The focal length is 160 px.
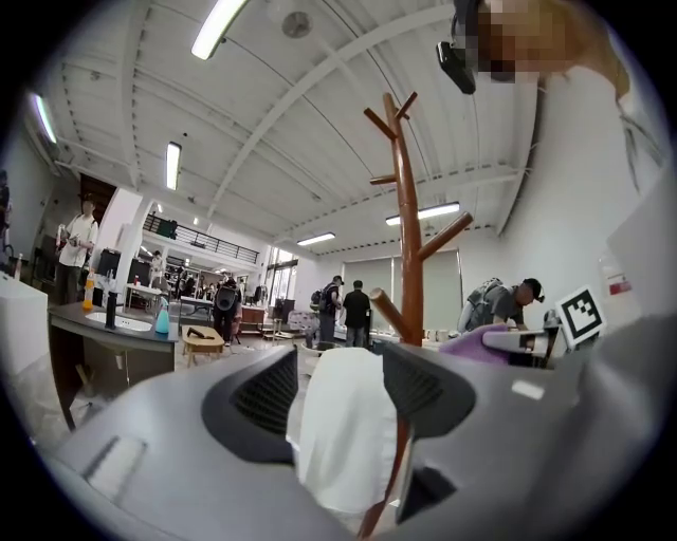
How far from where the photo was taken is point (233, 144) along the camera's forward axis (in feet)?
4.801

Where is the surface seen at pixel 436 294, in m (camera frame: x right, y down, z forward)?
(2.199, 0.601, 3.357)

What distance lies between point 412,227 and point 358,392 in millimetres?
255

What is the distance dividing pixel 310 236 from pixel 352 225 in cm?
116.1

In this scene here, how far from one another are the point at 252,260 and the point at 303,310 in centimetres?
233.4

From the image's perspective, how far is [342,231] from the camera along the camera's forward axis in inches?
145.99

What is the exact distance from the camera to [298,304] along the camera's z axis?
529.0 cm

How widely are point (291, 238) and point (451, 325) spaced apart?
4297 mm

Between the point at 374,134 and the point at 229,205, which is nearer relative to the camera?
the point at 374,134

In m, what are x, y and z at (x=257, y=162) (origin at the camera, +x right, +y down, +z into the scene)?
(-1.155, -1.466, 1.795)

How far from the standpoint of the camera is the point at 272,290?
4.819 meters

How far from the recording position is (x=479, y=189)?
1.817 m

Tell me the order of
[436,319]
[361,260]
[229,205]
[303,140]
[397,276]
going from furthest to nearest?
[361,260], [397,276], [436,319], [229,205], [303,140]

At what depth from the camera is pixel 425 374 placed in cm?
7.0

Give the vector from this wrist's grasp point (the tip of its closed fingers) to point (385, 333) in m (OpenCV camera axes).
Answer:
(1.110, 1.606, 3.701)

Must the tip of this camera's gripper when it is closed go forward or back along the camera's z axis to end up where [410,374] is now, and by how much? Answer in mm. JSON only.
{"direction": "back", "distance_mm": 26}

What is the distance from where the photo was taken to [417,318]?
0.649 ft

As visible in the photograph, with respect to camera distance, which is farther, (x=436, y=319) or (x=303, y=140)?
(x=436, y=319)

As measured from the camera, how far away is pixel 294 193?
2.480m

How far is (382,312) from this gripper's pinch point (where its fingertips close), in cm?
6.3

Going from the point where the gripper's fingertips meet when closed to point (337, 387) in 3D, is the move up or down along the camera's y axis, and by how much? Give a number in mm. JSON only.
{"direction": "down", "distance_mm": 124}

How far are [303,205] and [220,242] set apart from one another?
3572mm

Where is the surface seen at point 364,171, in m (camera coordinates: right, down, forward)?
(0.306, -1.309, 1.939)

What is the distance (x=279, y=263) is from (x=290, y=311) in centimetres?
155.5

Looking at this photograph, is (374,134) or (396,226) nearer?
(374,134)

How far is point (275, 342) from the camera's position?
3.188m

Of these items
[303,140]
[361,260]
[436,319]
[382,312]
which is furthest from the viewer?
[361,260]
